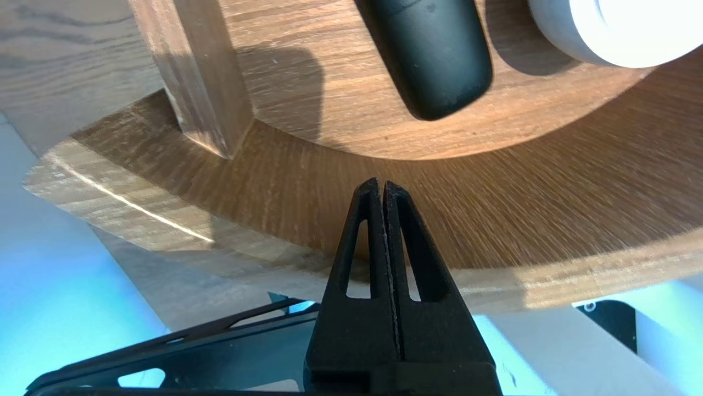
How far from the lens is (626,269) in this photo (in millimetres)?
123

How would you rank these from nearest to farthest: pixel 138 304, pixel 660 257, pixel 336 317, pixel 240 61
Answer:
1. pixel 336 317
2. pixel 660 257
3. pixel 240 61
4. pixel 138 304

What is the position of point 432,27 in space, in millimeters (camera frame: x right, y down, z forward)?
(36, -78, 159)

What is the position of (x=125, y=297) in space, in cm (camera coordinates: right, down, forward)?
(-49.8, 20.9, 76.5)

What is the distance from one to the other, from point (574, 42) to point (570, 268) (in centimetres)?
8.8

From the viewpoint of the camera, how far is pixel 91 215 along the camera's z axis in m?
0.091

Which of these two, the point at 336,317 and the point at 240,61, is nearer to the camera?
the point at 336,317

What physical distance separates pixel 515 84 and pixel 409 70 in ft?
0.214

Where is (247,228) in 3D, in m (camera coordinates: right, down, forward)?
(-0.031, 0.008, 0.104)

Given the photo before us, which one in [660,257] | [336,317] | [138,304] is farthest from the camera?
[138,304]

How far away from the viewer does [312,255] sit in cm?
11.0

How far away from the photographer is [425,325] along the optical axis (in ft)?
0.246

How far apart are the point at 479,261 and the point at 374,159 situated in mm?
95

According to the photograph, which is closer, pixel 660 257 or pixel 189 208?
pixel 189 208

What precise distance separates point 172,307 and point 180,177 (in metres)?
0.866

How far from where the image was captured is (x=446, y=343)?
7.2 centimetres

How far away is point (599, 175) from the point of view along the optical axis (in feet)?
0.531

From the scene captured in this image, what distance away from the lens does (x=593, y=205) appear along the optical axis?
0.146 m

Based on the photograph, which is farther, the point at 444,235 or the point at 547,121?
the point at 547,121

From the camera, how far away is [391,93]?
19.1 cm

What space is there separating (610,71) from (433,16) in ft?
0.370

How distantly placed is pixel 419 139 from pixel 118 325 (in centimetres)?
83.6

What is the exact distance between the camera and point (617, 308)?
0.256 metres
